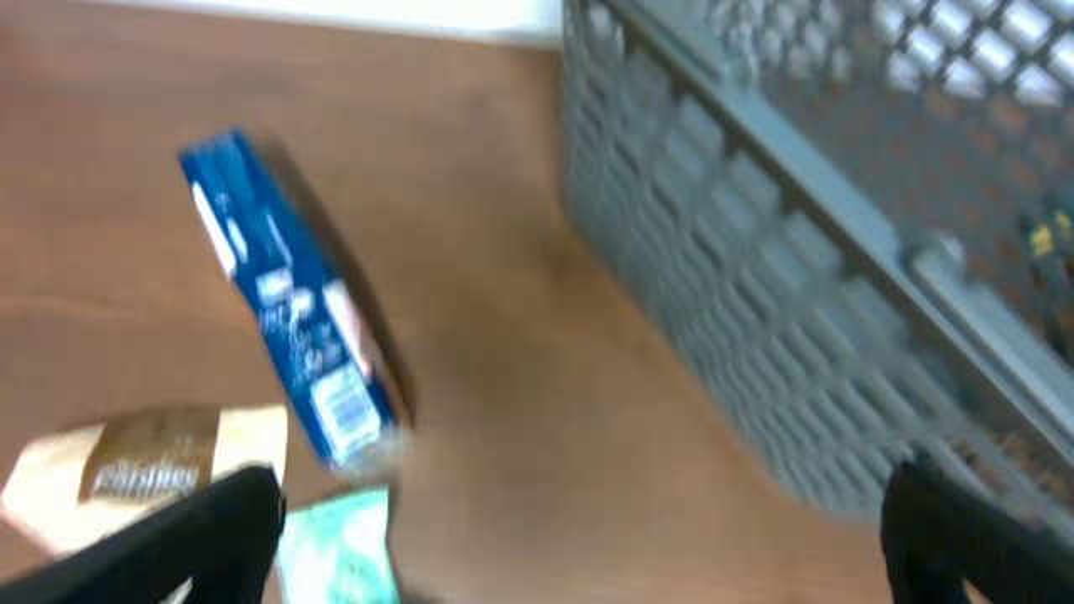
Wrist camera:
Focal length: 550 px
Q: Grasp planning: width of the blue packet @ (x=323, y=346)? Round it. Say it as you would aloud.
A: six centimetres
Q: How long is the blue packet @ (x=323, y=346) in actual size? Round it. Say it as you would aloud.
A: twenty-seven centimetres
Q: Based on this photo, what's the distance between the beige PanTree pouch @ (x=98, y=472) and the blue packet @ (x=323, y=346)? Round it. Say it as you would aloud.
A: sixteen centimetres
